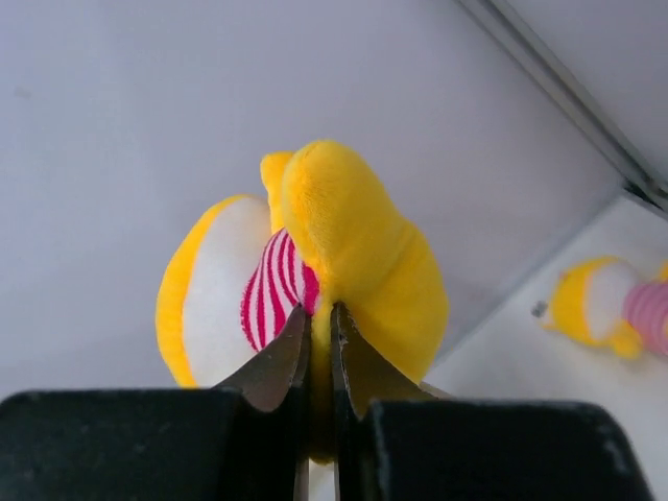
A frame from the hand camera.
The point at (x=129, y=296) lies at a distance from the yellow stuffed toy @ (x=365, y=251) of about fifty-eight centimetres.
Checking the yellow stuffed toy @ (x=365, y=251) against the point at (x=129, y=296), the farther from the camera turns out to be the point at (x=129, y=296).
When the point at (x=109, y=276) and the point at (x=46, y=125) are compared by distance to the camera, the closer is the point at (x=46, y=125).
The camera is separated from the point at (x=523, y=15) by forty-two centimetres.
